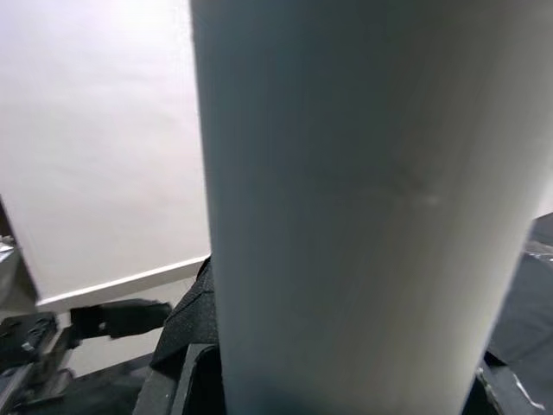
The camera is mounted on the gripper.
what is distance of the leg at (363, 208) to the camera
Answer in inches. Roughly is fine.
About 2 in
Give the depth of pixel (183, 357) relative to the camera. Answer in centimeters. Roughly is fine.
About 6 cm
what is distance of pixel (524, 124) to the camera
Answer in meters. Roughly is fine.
About 0.05 m
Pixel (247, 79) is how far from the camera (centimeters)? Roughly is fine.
About 5 cm
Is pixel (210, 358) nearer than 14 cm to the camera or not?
Yes
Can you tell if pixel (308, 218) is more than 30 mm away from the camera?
Yes
